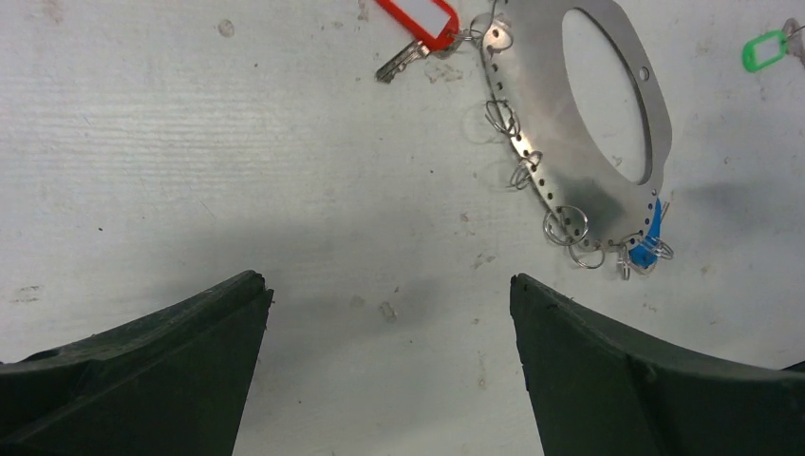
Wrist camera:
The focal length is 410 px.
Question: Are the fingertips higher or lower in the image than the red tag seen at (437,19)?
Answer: Lower

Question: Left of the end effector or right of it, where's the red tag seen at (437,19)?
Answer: right

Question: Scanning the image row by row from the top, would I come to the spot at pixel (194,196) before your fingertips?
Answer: Yes

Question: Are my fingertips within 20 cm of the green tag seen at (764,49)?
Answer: No

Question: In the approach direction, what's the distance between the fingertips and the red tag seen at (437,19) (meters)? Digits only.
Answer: 0.128

